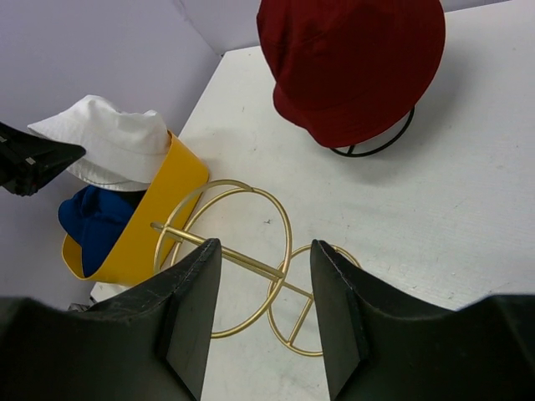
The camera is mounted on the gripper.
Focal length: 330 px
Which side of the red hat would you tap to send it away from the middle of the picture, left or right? left
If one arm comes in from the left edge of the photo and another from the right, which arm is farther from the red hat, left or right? left
